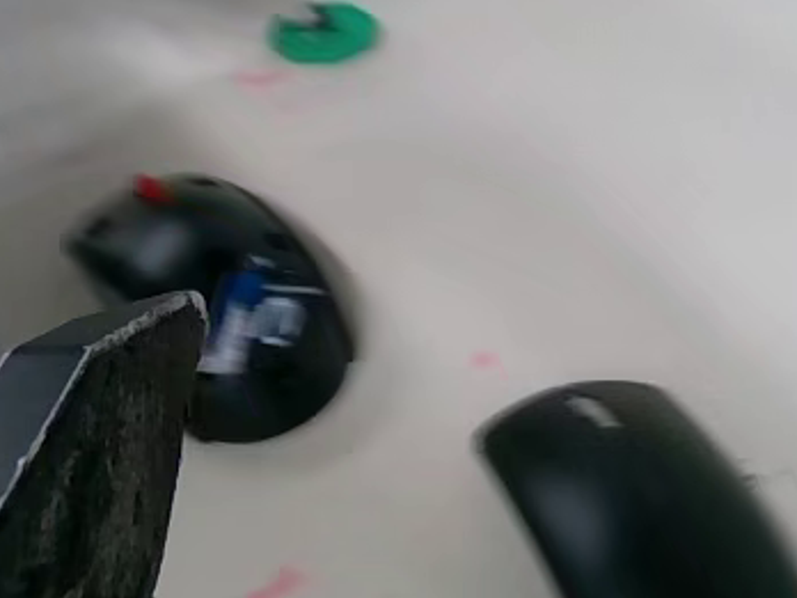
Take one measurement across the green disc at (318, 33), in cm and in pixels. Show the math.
True span ≈ 4.7 cm
Edge pixels: (269, 33), (376, 33)
Span in pixels = 376 - 269 = 107 px
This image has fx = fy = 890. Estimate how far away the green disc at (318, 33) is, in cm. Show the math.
Distance = focal length · true span / span in pixels = 890 · 4.7 / 107 = 39.1 cm
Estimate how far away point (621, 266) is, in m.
0.285
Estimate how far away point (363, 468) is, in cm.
23.7
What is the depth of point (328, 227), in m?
0.305
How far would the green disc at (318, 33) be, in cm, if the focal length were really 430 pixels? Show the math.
Distance = focal length · true span / span in pixels = 430 · 4.7 / 107 = 18.9 cm
